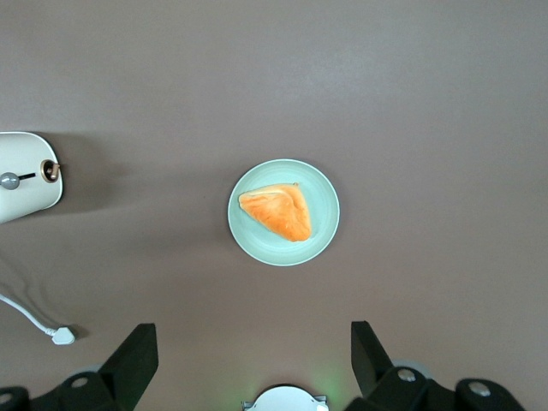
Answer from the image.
Need to know the nearer one: the spot at pixel (x=449, y=345) or the spot at pixel (x=405, y=107).
=> The nearer one is the spot at pixel (x=405, y=107).
What's the z-distance of the button near (x=9, y=181) from the camera? No need to be exact.
=> Around 45 cm.
Which is the far one, the spot at pixel (x=154, y=163) or the spot at pixel (x=300, y=352)?
=> The spot at pixel (x=300, y=352) is the more distant one.
Report the depth value at the triangular golden pastry near (x=276, y=211). No need to be exact.
=> I'd say 57 cm.
How far is the spot at pixel (x=249, y=283) from me, looking through this camera? No need to be exact.
=> It's about 65 cm away.
